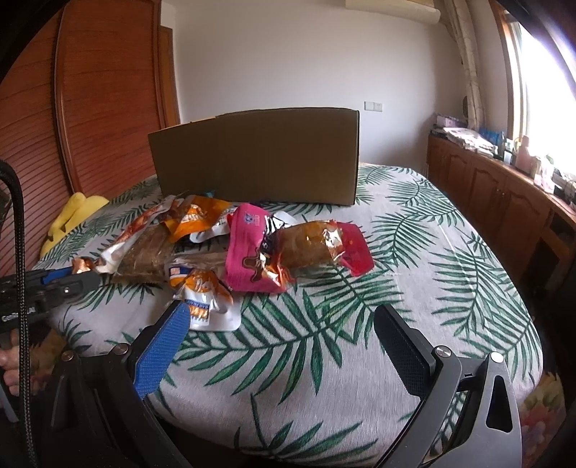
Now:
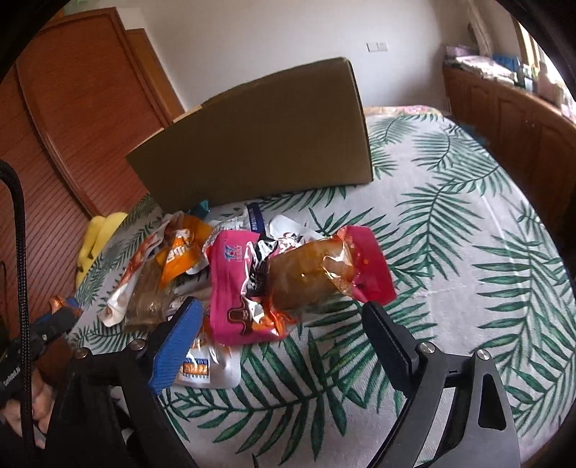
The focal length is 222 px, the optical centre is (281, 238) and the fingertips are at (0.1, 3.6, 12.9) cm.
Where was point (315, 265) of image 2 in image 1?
[318, 234]
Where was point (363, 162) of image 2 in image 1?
[349, 190]
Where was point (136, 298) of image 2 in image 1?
[135, 252]
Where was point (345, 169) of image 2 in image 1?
[334, 192]
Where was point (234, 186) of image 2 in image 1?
[240, 186]
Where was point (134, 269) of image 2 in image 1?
[134, 231]
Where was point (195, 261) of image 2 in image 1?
[209, 226]
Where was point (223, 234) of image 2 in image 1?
[243, 206]
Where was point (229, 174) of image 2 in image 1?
[240, 174]
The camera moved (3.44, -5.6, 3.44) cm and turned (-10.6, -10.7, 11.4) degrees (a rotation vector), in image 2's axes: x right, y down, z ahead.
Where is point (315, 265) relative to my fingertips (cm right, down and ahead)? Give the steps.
Same point in image 1: (318, 234)
Lens distortion: small
With the camera's turn undone = (318, 234) rotated by (10.6, 10.7, -11.4) degrees = (358, 179)
Disparity in y = 179 - 265 = -86 px
Pixels from centre = 179 - 238 = -59 px
Depth = (focal length × move down - pixels from centre × move ahead) / disparity = (222 × (-5.6) - (-59) × 3.44) / (-86) = (-1243.2 - (-202.96)) / (-86) = -1040.24 / (-86) = 12.1 cm
Right of the camera = (x - centre x) × depth / focal length = (315 - 281) × 12.1 / 222 = 1.9 cm
Down from the camera = (y - centre y) × depth / focal length = (265 - 238) × 12.1 / 222 = 1.5 cm
Offset = (right, down, depth) - fingertips = (1.9, 1.5, 12.1) - (0.1, 3.6, 12.9) = (1.8, -2.1, -0.8) cm
Is that point where the fingertips would close? no
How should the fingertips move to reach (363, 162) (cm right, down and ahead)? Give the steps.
Same point in image 1: (349, 190)
Lens distortion: small
With the camera's turn undone = (349, 190) rotated by (10.6, 10.7, -11.4) degrees = (387, 120)
Disparity in y = 120 - 162 = -42 px
Pixels from centre = 120 - 238 = -118 px
Depth = (focal length × move down - pixels from centre × move ahead) / disparity = (222 × (-5.6) - (-118) × 3.44) / (-42) = (-1243.2 - (-405.92)) / (-42) = -837.28 / (-42) = 19.9 cm
Right of the camera ≈ 8.0 cm
Down from the camera ≈ -7.5 cm
Offset = (right, down, depth) - fingertips = (8.0, -7.5, 19.9) - (0.1, 3.6, 12.9) = (7.9, -11.1, 7.0) cm
Is that point where the fingertips would close? no
